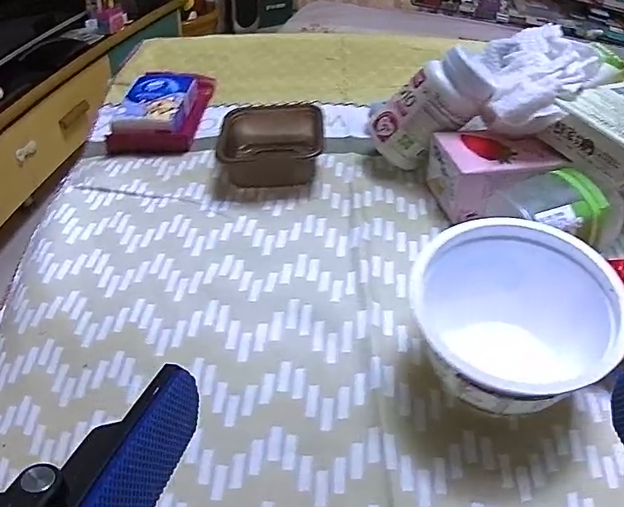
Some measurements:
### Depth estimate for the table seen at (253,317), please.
Looks like 255 millimetres.

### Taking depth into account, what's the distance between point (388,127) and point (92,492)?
It's about 290 millimetres.

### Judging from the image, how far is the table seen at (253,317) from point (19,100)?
It's about 1419 millimetres.

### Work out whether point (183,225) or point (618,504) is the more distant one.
The more distant is point (183,225).

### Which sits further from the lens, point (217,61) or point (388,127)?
Point (217,61) is more distant.

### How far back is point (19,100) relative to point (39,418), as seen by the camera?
I'd say 1071 millimetres.

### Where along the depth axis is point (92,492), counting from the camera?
It's 71 millimetres away.

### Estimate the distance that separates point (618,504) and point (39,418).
Approximately 265 millimetres.

